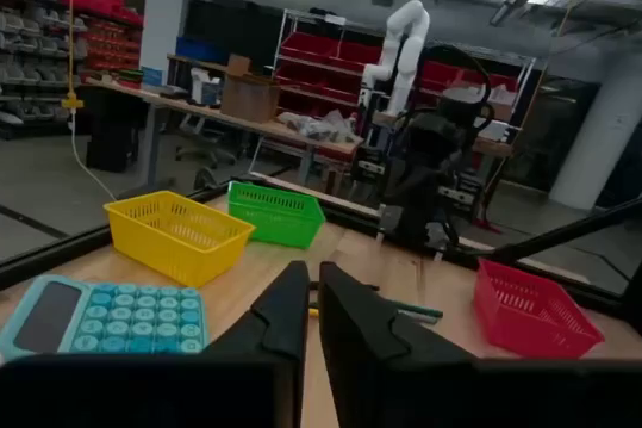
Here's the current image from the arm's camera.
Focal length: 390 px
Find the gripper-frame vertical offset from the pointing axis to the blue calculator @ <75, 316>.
13.0 centimetres down
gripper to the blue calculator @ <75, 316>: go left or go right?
left
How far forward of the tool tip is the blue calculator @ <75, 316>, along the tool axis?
17.2 centimetres
